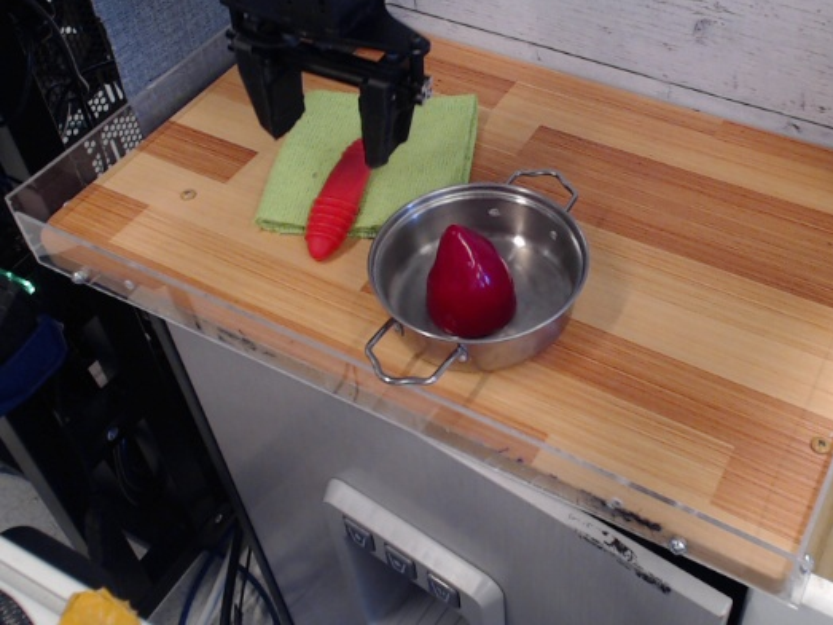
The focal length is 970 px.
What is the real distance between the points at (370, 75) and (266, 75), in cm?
5.5
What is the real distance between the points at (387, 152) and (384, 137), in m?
0.010
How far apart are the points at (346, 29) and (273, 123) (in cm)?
7.1
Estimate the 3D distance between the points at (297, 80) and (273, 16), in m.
0.052
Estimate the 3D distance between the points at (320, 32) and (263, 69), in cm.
4.3
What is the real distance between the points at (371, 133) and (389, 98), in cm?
2.3
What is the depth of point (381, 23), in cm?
42.0
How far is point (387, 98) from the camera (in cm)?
41.7
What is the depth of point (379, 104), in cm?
42.0
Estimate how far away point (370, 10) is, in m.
0.427
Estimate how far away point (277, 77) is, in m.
0.456
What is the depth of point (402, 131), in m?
0.458
